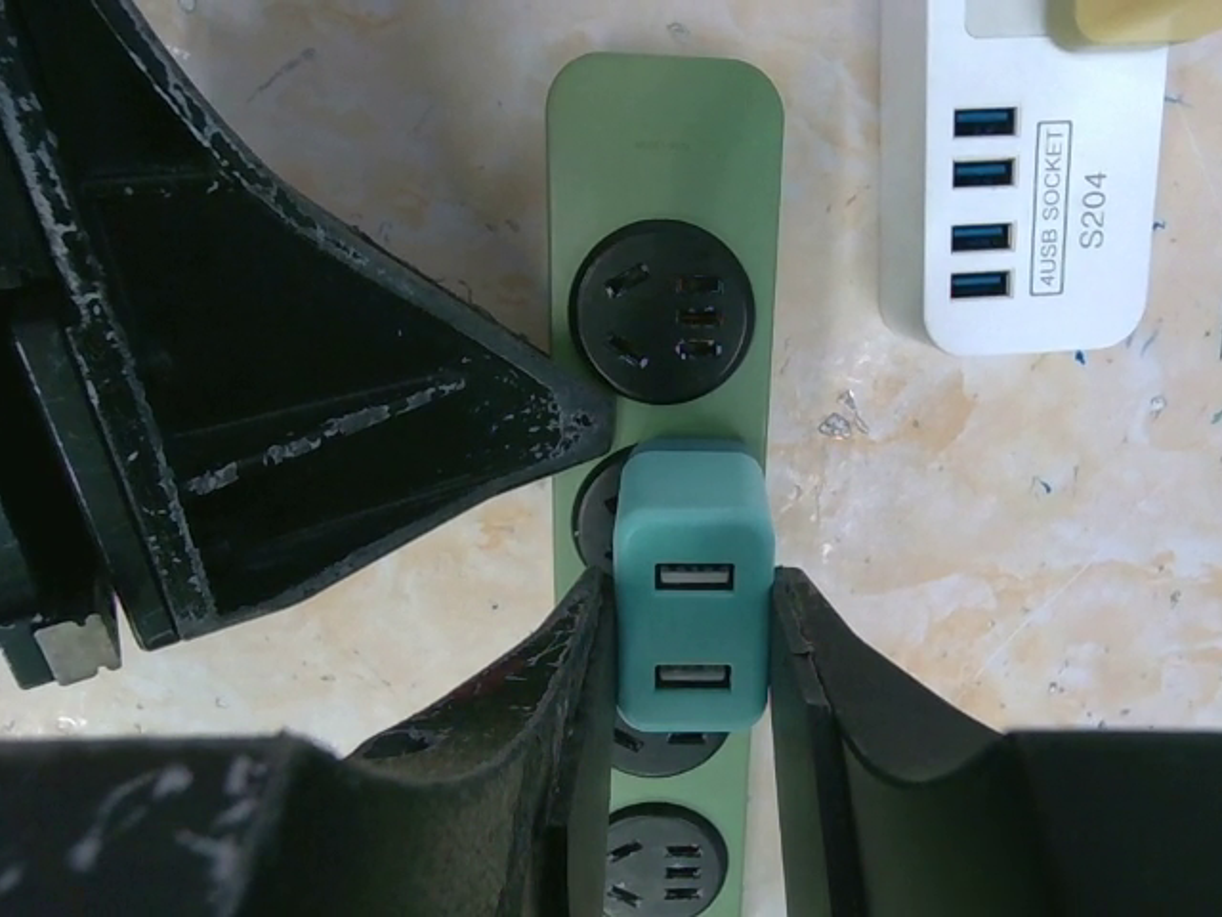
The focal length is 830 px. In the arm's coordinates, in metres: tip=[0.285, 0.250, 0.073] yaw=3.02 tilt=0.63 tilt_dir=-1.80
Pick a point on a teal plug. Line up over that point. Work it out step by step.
Teal plug: pixel (686, 520)
Going straight down, the gripper lands at: (703, 577)
Error right in the picture ≈ -0.004 m
Error up in the picture ≈ 0.016 m
Picture right, in the arm's axes = (cos(yaw), sin(yaw)) = (cos(3.02), sin(3.02)) = (-0.993, 0.121)
Picture up, in the arm's axes = (-sin(yaw), cos(yaw)) = (-0.121, -0.993)
Move = error right * picture right + error up * picture up = -0.004 * (-0.993, 0.121) + 0.016 * (-0.121, -0.993) = (0.002, -0.016) m
New position = tip + move = (0.285, 0.250) + (0.002, -0.016) = (0.287, 0.234) m
Length of the move = sqrt(0.002^2 + (-0.016)^2) = 0.016 m
Lined up already (within 0.02 m)? 0.016 < 0.02, so yes
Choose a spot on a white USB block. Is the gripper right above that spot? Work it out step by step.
White USB block: pixel (1026, 213)
Going straight down, the gripper lands at: (703, 577)
Error right in the picture ≈ 0.066 m
Error up in the picture ≈ 0.065 m
Picture right, in the arm's axes = (cos(yaw), sin(yaw)) = (cos(3.02), sin(3.02)) = (-0.993, 0.121)
Picture up, in the arm's axes = (-sin(yaw), cos(yaw)) = (-0.121, -0.993)
Move = error right * picture right + error up * picture up = 0.066 * (-0.993, 0.121) + 0.065 * (-0.121, -0.993) = (-0.073, -0.057) m
New position = tip + move = (0.285, 0.250) + (-0.073, -0.057) = (0.212, 0.193) m
Length of the move = sqrt((-0.073)^2 + (-0.057)^2) = 0.093 m
Lined up (within 0.02 m)? 0.093 >= 0.02, so no
